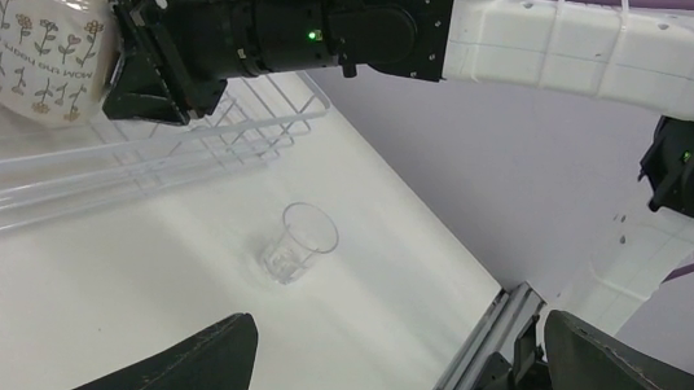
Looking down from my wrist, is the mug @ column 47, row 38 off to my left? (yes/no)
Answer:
Yes
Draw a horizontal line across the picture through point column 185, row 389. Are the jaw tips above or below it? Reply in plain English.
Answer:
The jaw tips appear above point column 185, row 389 in the picture.
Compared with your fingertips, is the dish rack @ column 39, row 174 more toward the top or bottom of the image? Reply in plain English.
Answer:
The dish rack @ column 39, row 174 is closer to the top edge than the fingertips.
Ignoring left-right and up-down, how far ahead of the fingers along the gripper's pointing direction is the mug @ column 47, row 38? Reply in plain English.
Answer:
The approach-axis offset between the TCP and the mug @ column 47, row 38 is 26.1 centimeters.
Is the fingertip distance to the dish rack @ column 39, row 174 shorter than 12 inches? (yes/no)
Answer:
No
